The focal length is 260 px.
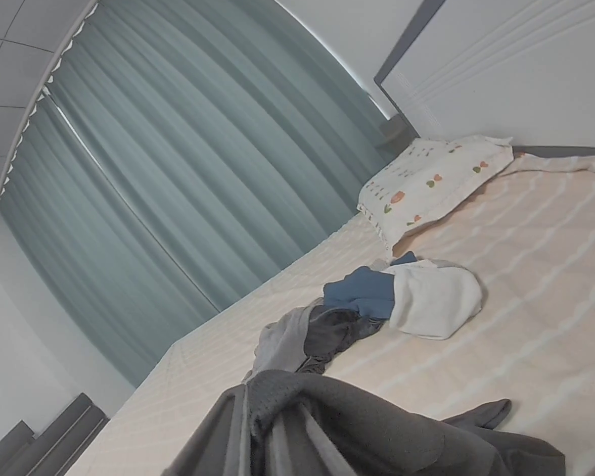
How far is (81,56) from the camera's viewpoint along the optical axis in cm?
138.7

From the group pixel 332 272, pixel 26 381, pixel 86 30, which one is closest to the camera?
pixel 332 272

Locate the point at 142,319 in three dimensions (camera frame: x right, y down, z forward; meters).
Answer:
(-1.341, 0.715, 1.971)

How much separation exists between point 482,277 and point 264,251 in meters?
1.432

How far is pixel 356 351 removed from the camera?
0.476 meters

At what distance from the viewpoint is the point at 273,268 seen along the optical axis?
1.759 metres

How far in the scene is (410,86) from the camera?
2.900 ft

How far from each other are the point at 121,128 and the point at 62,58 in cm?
100.6

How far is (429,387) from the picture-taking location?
307 mm

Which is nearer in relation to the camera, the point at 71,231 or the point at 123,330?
the point at 71,231

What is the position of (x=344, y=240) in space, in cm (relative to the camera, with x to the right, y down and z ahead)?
(19.2, 1.1, 108.7)

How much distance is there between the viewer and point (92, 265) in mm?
1867

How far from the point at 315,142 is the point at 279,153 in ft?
0.742

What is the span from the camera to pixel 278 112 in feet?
4.912

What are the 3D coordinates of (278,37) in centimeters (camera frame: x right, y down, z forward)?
(-6.8, -121.4, 136.7)

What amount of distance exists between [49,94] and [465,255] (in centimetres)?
293.0

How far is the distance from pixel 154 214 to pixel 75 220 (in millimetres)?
886

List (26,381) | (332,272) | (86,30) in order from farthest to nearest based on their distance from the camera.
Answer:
(26,381) → (86,30) → (332,272)

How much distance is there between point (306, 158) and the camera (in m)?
1.563

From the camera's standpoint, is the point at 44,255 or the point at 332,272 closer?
the point at 332,272

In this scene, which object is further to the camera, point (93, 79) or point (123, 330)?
point (123, 330)

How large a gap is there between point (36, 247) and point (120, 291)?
3.979 ft

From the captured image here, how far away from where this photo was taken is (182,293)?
1860mm
